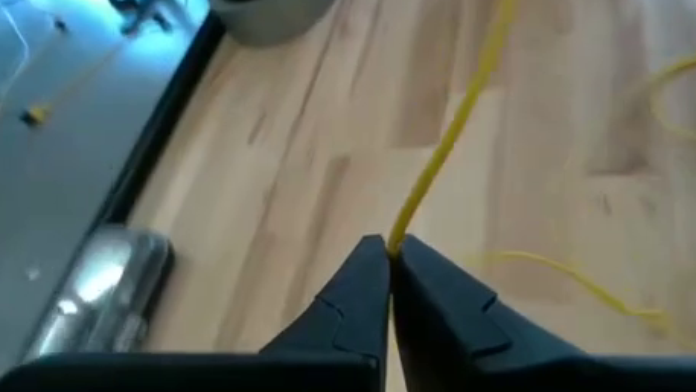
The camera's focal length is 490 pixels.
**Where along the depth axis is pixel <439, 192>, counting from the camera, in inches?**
13.4 in

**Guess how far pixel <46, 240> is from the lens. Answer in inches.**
77.3 in

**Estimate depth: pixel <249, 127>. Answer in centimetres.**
45.8 cm

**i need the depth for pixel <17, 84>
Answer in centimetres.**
297.6 cm

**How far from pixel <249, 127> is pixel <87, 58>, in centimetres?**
288.0 cm

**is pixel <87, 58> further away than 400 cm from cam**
no

